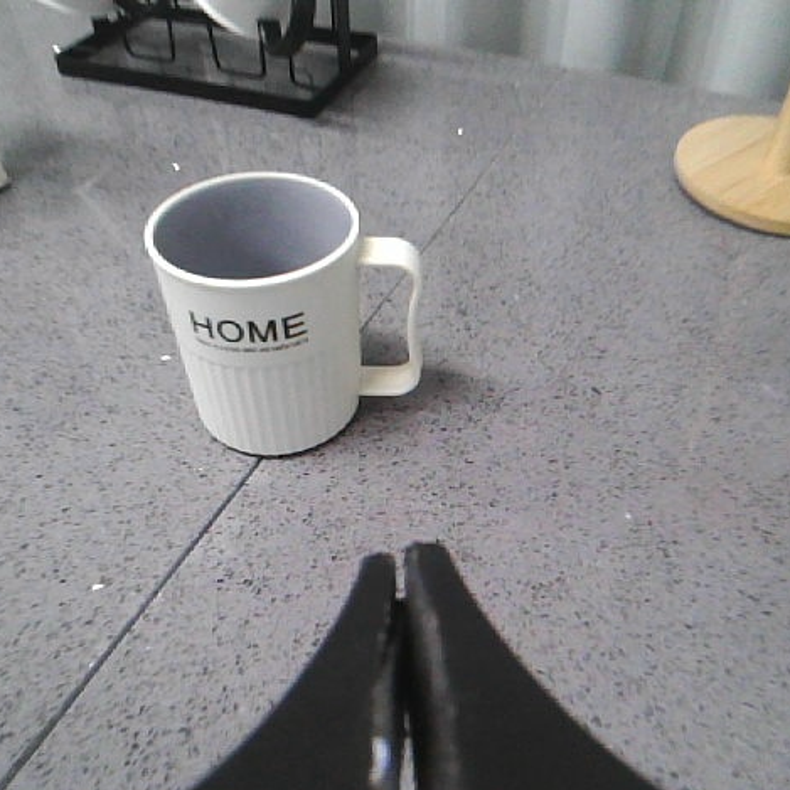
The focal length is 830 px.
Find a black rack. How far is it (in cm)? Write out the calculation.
Position in the image: (162, 42)
Edges: (56, 58), (374, 58)
Size in pixels = 374 - 56 = 318 px
Actual size ≈ 25.1 cm
Distance = focal length · actual size / size in pixels = 830 · 25.1 / 318 = 65.5 cm
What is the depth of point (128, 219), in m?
0.510
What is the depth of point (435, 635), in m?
0.088
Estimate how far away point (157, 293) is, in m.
0.454
